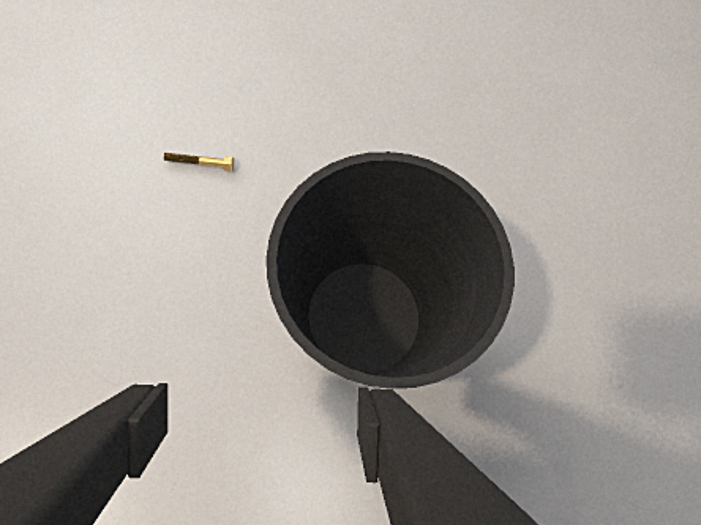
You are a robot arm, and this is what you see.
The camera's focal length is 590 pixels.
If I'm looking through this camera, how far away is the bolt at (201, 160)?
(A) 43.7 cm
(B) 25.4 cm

B

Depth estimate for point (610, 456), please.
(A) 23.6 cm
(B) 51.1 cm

A

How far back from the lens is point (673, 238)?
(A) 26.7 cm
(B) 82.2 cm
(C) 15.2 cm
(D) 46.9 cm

A

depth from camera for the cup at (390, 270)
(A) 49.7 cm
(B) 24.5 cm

B

